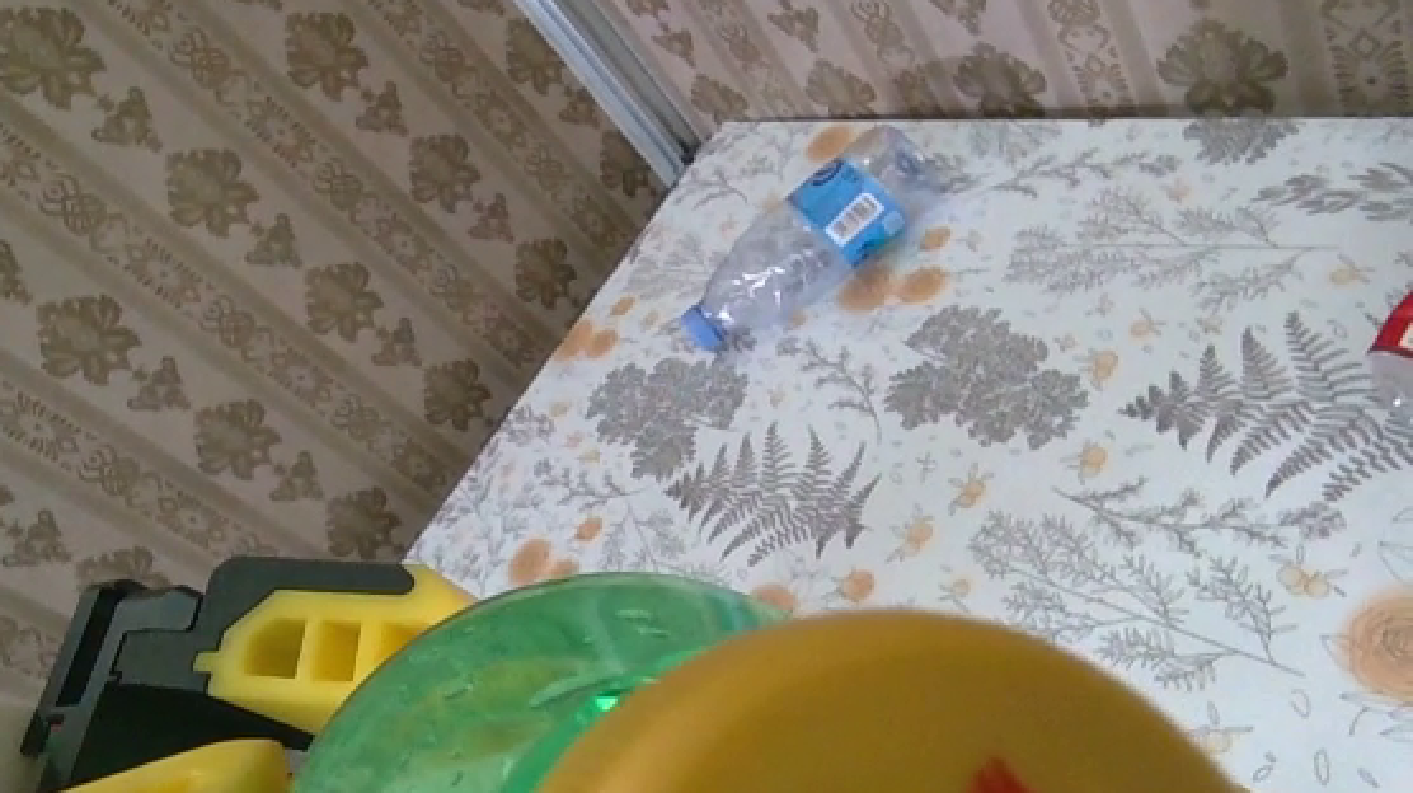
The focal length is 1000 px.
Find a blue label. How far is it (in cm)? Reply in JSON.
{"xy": [839, 202], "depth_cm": 66.1}
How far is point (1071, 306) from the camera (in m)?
0.557
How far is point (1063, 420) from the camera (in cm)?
51.9
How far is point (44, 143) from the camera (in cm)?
67.6
